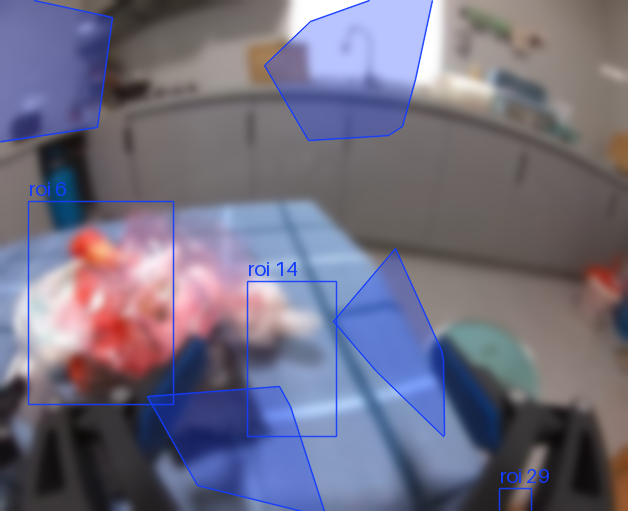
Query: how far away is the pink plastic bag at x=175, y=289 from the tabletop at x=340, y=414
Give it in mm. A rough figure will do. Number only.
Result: 154
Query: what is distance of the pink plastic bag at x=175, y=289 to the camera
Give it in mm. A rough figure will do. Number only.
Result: 178
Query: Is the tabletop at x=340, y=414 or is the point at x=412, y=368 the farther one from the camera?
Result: point at x=412, y=368
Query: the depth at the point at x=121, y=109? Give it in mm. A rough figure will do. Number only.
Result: 1130
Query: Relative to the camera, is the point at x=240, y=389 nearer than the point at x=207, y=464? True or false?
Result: false
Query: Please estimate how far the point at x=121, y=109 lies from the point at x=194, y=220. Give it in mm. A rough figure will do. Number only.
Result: 1365
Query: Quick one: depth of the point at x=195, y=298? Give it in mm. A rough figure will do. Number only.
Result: 183
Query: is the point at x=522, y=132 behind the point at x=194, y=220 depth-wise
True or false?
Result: true
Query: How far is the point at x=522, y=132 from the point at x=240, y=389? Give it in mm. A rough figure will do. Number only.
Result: 1358
